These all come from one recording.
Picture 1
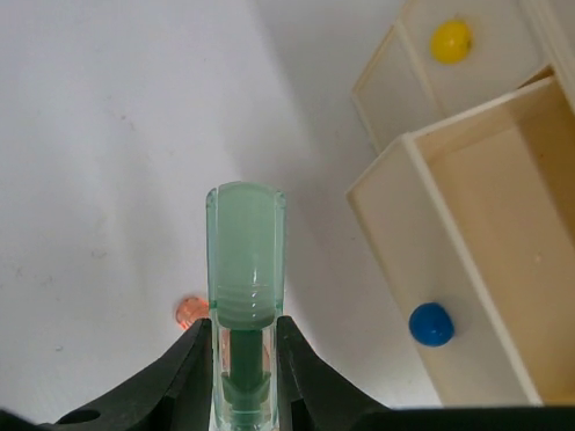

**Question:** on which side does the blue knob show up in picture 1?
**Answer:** right

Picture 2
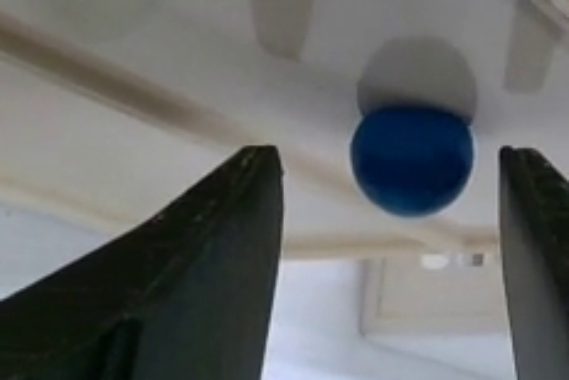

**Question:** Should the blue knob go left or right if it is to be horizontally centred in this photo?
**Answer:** left

